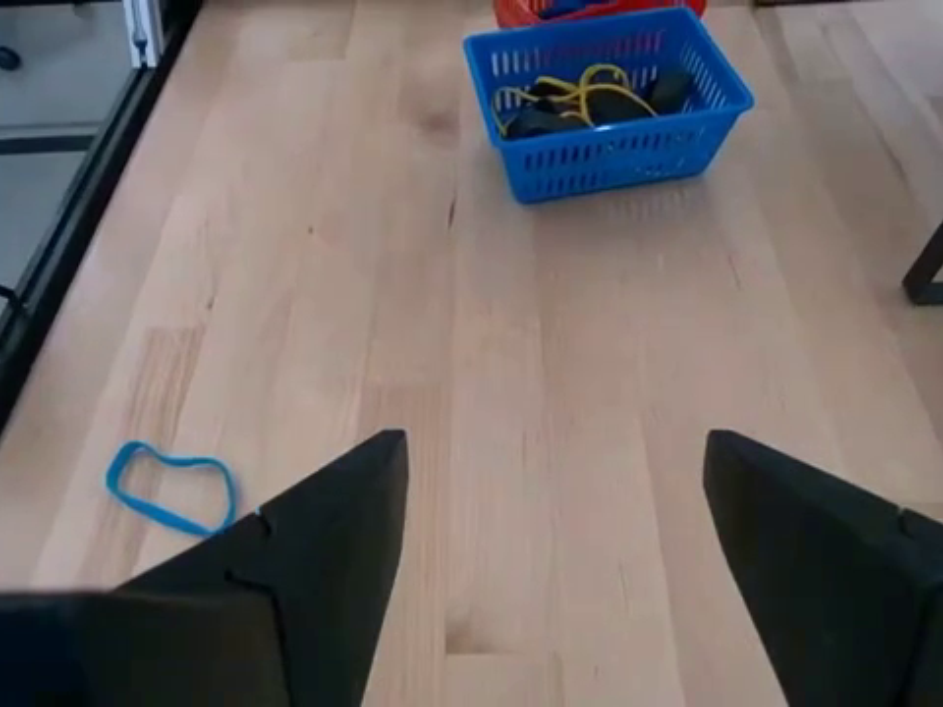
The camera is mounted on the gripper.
The arm brings its fingertips to the blue basket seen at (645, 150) by translating the gripper 2.8 inches right, 1.4 inches up and 11.8 inches forward.
